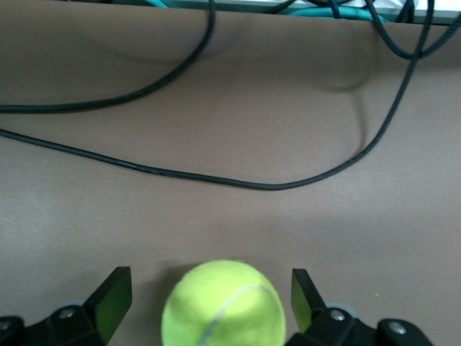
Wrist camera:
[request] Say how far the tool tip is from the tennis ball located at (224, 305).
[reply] Measured at the fingertips, my distance to the tennis ball located at (224, 305) is 0.024 m.
